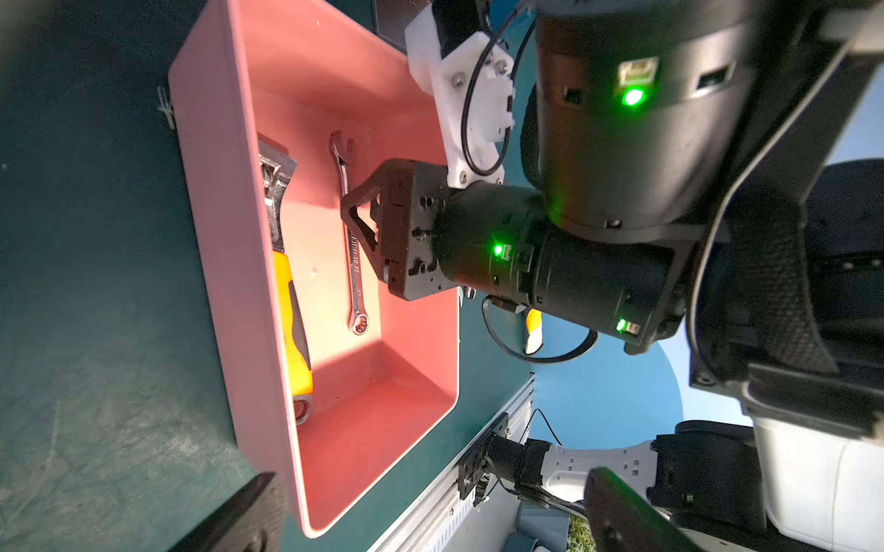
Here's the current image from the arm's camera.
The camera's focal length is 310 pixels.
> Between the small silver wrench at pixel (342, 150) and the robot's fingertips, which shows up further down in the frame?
The robot's fingertips are further down in the frame.
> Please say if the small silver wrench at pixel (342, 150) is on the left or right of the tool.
Aligning the TCP with the small silver wrench at pixel (342, 150) requires a shift to the left.
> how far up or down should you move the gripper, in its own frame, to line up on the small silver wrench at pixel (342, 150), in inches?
In the tool frame, the up-or-down offset from the tool line to the small silver wrench at pixel (342, 150) is 2.7 inches up.
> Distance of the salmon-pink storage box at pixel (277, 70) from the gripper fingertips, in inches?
The salmon-pink storage box at pixel (277, 70) sits 7.6 inches from the gripper's fingertips.
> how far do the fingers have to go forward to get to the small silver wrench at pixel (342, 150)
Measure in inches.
Along the gripper's pointing direction, the small silver wrench at pixel (342, 150) lies ahead of the fingertips by 7.5 inches.
